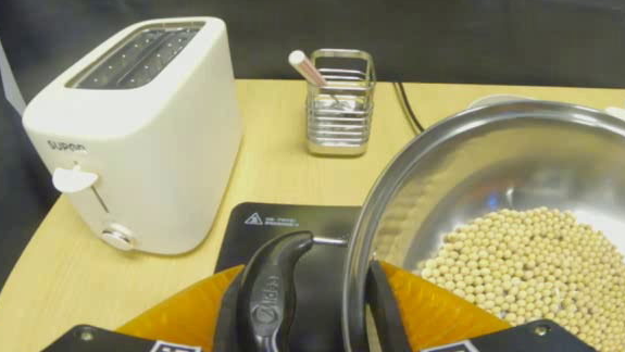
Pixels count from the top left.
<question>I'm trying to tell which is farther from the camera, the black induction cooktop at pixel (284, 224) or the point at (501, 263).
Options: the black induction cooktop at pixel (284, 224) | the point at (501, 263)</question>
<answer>the black induction cooktop at pixel (284, 224)</answer>
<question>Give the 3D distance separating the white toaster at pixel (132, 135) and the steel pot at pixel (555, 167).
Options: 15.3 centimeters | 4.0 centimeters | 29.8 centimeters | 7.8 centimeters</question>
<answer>29.8 centimeters</answer>
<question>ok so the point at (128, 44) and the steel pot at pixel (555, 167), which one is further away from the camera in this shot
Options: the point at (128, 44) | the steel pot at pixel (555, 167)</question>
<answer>the point at (128, 44)</answer>
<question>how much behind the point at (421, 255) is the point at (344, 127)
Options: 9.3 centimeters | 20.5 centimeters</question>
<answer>20.5 centimeters</answer>
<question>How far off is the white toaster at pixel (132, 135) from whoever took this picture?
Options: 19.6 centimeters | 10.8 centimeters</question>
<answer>19.6 centimeters</answer>
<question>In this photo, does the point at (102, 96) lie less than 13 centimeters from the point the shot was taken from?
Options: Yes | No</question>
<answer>No</answer>
